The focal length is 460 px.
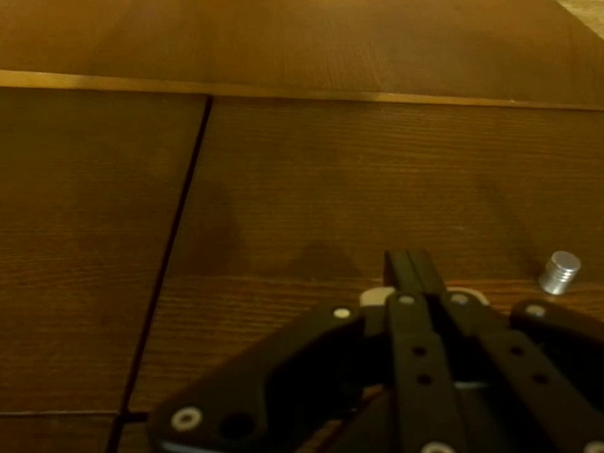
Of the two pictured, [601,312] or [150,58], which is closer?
[601,312]

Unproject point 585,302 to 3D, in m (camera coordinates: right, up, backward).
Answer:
(0.126, -0.034, -0.200)

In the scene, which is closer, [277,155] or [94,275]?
[94,275]

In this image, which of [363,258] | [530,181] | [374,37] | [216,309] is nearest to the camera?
[216,309]

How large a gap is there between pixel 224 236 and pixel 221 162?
0.06 metres

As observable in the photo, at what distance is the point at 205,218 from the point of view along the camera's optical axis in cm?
23.1

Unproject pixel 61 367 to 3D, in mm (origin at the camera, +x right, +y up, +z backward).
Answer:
(-86, -51, -171)

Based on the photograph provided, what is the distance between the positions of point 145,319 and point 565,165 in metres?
0.25

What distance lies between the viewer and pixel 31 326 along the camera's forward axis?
18.3 cm

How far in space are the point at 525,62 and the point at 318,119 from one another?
0.20 m

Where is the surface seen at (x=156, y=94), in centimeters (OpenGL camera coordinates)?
(-9.8, 9.0, -32.0)

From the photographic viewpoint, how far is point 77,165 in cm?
25.9

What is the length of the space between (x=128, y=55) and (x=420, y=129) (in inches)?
8.60

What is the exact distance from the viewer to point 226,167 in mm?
263

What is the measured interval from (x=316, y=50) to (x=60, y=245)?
0.25 meters

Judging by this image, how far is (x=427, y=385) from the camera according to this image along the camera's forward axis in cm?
8.6

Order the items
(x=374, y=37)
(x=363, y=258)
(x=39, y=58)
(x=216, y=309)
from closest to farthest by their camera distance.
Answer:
(x=216, y=309) → (x=363, y=258) → (x=39, y=58) → (x=374, y=37)

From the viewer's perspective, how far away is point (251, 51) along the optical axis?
36.6 centimetres

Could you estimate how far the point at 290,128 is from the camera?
29.7 cm

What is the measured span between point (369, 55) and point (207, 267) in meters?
0.25

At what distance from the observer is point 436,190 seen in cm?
25.5

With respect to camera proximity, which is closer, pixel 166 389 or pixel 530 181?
pixel 166 389

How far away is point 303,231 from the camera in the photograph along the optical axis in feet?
0.74
